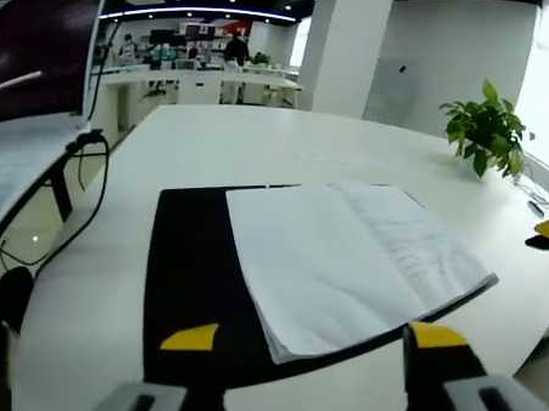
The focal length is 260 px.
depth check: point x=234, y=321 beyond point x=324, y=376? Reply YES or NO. YES
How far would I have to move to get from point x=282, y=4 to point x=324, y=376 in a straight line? 734.4 centimetres or so.
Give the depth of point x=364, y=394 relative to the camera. I'd estimate 16.4 centimetres.
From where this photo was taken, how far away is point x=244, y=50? Somewhere near 385.1 centimetres.
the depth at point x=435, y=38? Estimated at 227.9 centimetres.
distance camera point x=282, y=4 515.8 centimetres or so.
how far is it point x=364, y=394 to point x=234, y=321 Roughly 13.6 centimetres.
